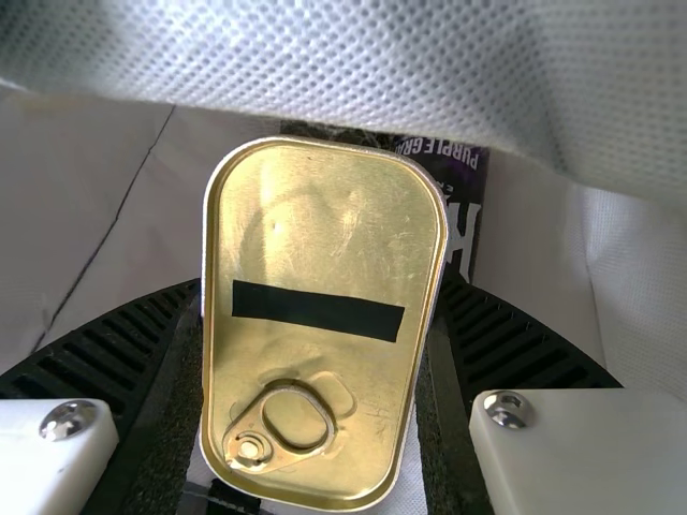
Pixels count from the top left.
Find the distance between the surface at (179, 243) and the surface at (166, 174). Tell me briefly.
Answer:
I get 3.9 cm.
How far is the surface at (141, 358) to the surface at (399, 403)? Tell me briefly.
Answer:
Best guess: 5.9 cm.
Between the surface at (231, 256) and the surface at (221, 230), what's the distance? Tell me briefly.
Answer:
Roughly 0.6 cm in a straight line.
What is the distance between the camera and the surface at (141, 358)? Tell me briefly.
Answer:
It's roughly 8.3 cm from the lens.
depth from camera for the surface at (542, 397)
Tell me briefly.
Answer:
Roughly 6.5 cm from the viewpoint.
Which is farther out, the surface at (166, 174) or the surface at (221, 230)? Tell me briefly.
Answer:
Probably the surface at (166, 174).
